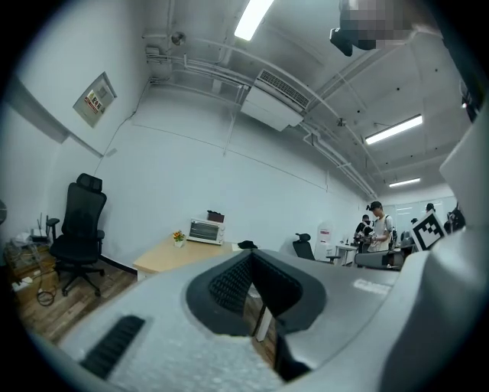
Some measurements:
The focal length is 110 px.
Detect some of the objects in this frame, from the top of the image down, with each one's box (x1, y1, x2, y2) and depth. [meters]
1. white air conditioner: [241, 70, 309, 131], 1.431 m
2. dark brown box: [208, 212, 225, 223], 1.403 m
3. white toaster oven: [187, 218, 225, 245], 1.231 m
4. potted orange flower: [173, 230, 186, 248], 0.889 m
5. black office chair: [293, 234, 341, 263], 1.739 m

